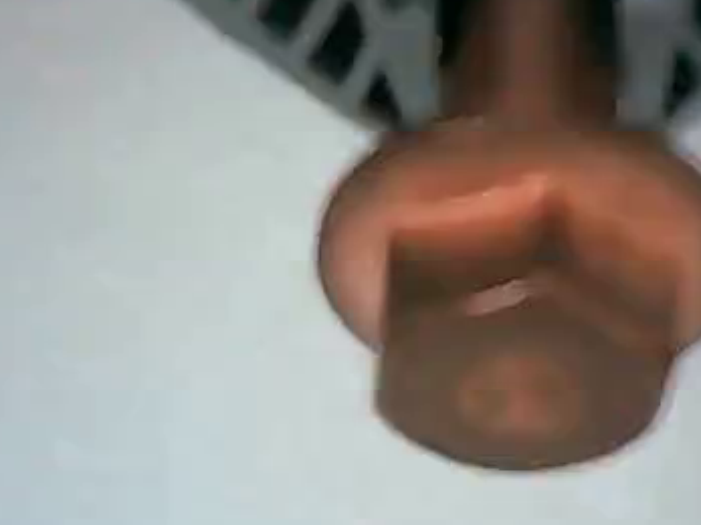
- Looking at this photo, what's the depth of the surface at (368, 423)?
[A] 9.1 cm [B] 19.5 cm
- B
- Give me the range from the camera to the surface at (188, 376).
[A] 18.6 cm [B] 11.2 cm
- A
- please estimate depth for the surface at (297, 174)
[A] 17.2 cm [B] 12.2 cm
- A
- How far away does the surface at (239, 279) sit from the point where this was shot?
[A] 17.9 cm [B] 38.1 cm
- A
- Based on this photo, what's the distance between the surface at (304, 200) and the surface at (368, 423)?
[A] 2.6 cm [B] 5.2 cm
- B
